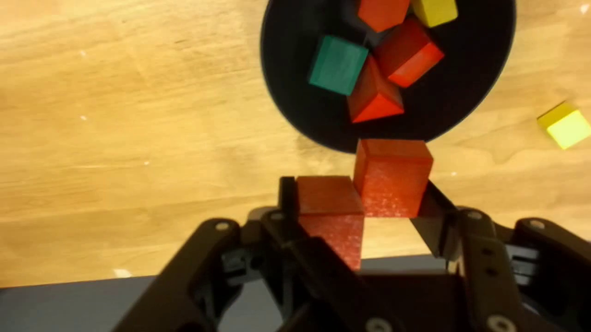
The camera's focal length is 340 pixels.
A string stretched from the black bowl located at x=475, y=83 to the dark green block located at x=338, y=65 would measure 4.1 inches.
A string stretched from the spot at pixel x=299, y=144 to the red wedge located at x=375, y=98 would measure 4.7 inches.
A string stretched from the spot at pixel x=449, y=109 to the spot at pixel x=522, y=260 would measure 7.2 inches.
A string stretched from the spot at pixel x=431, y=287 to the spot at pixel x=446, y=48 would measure 9.4 inches.
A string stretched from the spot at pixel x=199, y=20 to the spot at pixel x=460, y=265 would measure 11.0 inches.
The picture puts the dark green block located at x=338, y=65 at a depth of 10.7 inches.
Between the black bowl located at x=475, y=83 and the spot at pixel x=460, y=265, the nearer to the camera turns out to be the spot at pixel x=460, y=265.
